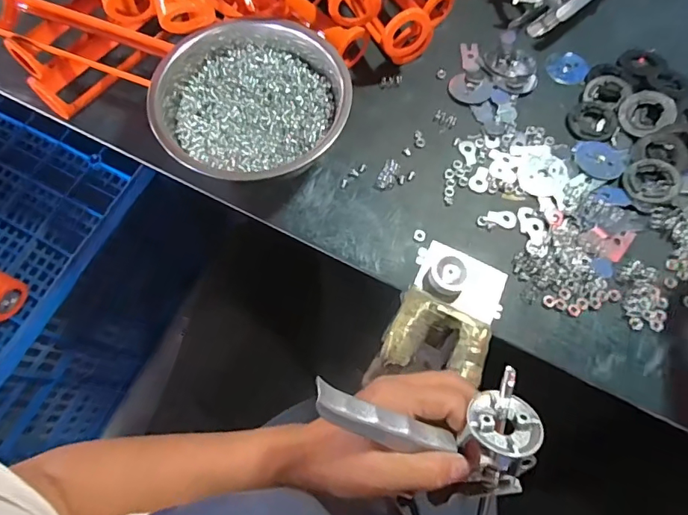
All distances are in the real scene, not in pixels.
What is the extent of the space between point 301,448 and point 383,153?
11.51 inches

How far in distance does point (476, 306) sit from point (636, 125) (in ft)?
0.882

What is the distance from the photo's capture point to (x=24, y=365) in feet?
2.070

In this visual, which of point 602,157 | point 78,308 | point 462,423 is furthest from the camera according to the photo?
point 78,308

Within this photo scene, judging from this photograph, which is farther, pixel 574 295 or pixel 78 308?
pixel 78 308

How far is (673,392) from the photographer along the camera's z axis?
437 mm

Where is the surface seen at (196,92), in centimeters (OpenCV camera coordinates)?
(-15.0, -16.8, 45.7)

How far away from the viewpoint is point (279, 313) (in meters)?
0.704

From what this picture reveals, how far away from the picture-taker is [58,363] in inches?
27.87

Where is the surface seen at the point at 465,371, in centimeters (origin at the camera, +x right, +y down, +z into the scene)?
(9.4, 8.7, 40.0)

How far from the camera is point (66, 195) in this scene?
66.4cm

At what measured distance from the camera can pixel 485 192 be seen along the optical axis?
19.07 inches

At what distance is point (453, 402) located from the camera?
0.331 meters

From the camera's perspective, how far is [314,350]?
69.1cm

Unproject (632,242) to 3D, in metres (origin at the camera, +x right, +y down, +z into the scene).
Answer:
(0.270, -0.018, 0.471)

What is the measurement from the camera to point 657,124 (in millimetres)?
500

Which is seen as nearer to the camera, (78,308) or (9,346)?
(9,346)

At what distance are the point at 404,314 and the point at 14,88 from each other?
504 millimetres

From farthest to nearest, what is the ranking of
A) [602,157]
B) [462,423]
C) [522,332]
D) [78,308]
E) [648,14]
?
[78,308] → [648,14] → [602,157] → [522,332] → [462,423]

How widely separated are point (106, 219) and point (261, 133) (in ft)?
1.056

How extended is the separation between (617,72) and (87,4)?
626mm

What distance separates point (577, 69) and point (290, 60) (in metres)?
0.328
